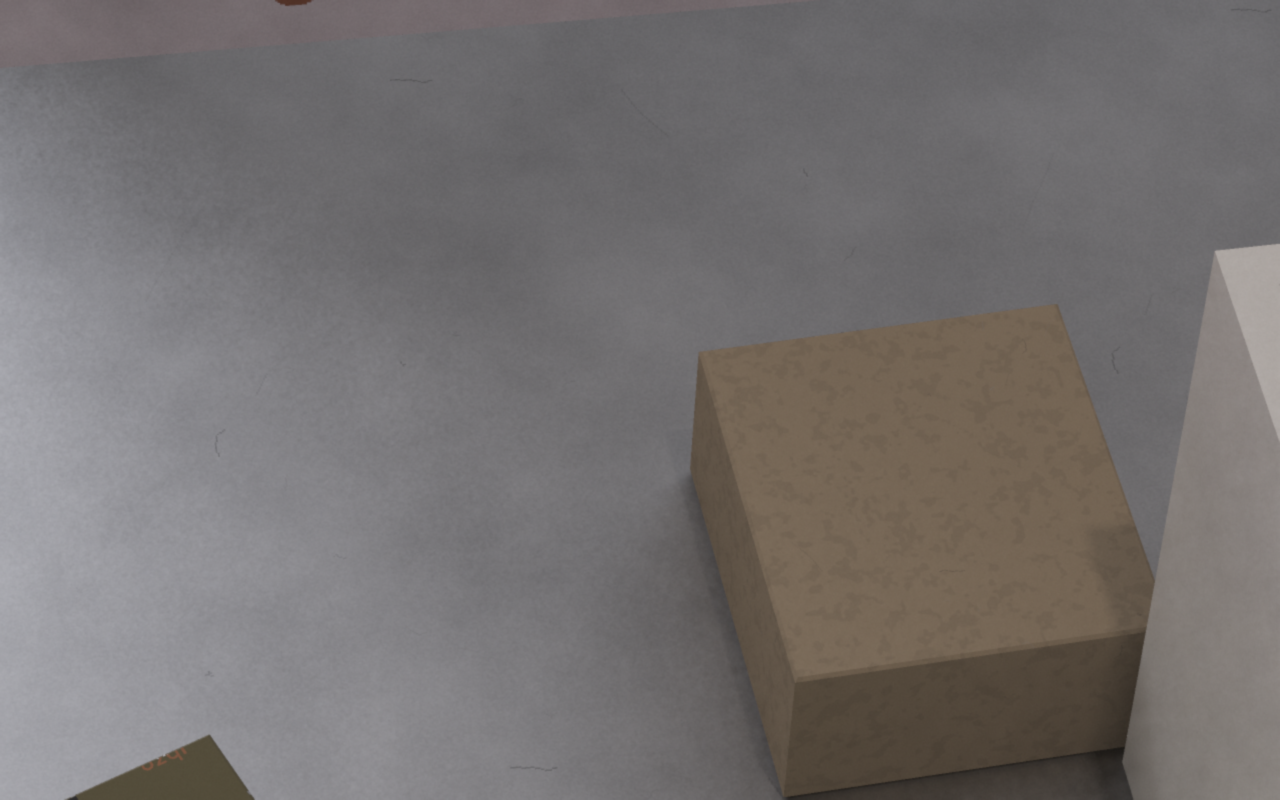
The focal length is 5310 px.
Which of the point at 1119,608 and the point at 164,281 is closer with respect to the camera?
the point at 1119,608

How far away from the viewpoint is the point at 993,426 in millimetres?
1199

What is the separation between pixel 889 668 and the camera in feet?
3.783

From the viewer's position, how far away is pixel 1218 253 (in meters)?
1.063

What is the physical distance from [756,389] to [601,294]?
0.086 meters

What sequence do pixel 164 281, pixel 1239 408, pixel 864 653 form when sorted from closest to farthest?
pixel 1239 408 < pixel 864 653 < pixel 164 281

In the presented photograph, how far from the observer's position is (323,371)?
1.259 metres

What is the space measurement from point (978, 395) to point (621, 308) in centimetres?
11.0

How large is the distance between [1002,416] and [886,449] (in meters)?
0.029

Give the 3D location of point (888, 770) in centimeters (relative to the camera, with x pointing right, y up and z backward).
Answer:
(5.5, -8.2, -118.2)

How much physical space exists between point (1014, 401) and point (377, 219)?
178 mm

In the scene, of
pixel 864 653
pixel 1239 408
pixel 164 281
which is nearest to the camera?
pixel 1239 408

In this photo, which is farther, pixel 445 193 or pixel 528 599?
pixel 445 193

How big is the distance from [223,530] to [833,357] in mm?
147

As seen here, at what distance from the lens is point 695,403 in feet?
4.015

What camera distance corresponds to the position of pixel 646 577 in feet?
4.008

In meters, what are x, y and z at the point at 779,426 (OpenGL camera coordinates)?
(0.031, -0.006, -1.196)

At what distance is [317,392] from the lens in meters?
1.254

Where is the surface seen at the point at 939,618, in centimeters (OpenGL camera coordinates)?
(6.6, -4.8, -116.2)

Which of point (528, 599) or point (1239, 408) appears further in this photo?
point (528, 599)

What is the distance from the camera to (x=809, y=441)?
119.4 cm

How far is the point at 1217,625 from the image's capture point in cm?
109.5

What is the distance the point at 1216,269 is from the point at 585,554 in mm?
215
